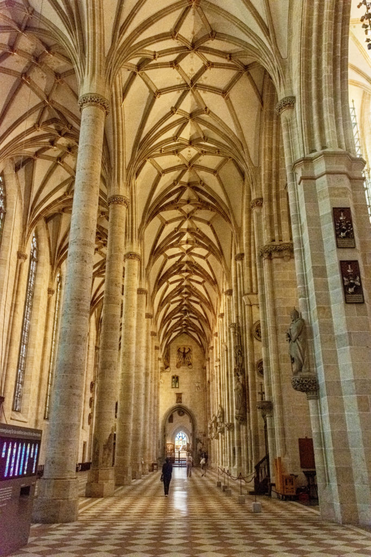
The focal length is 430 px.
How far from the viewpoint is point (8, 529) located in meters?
5.43

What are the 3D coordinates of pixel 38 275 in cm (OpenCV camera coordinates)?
(-838, -17, 2477)

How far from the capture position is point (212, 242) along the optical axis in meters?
29.5

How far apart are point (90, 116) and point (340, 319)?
826cm

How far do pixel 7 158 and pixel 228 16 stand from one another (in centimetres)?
1043

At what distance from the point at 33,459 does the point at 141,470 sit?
18908 mm

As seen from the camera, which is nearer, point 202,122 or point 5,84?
point 5,84

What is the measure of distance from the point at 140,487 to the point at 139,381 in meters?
7.76

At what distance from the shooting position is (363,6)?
14109mm

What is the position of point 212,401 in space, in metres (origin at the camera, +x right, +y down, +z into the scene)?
(2.52, 11.63, 41.09)

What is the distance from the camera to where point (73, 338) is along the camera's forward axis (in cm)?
966

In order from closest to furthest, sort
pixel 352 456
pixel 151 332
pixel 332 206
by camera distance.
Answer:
pixel 352 456, pixel 332 206, pixel 151 332

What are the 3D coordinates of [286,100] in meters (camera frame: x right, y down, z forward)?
(2.74, -4.82, 11.77)

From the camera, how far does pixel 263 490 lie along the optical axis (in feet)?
47.6

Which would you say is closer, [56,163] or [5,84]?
[5,84]

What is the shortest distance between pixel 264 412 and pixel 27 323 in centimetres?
1422

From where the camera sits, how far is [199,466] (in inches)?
1642

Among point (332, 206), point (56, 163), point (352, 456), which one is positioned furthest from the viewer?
point (56, 163)

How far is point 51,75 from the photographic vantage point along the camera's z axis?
16.0 m

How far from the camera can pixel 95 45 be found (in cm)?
1262

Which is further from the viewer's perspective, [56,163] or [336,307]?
[56,163]

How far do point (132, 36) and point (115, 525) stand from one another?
13713 mm

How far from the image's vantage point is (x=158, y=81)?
17438 millimetres
